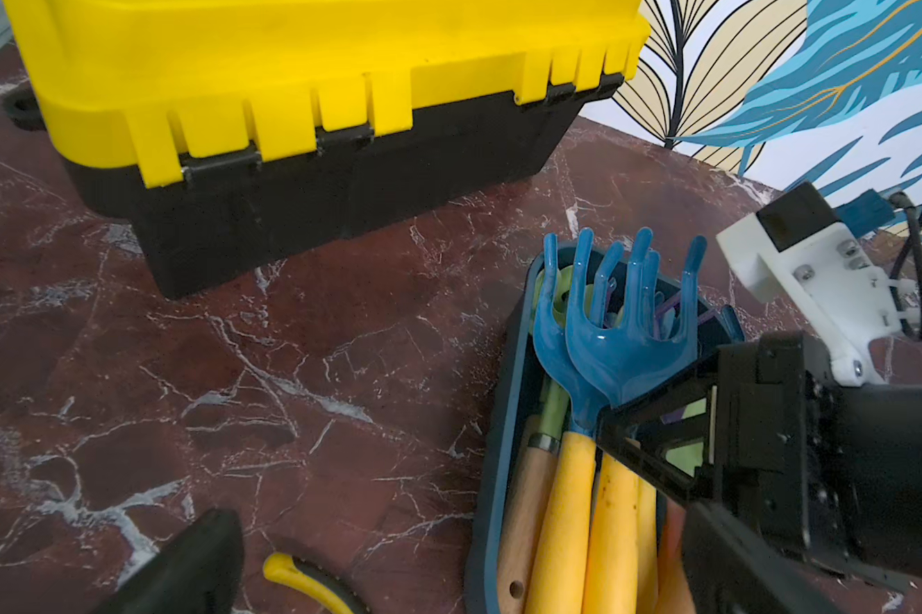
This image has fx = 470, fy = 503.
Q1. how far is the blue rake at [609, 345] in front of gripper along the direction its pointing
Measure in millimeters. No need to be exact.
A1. about 155 mm

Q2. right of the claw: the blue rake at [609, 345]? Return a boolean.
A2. true

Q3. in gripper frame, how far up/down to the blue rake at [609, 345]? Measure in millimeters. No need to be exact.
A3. down: 71 mm

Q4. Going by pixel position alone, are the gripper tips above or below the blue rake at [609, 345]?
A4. below

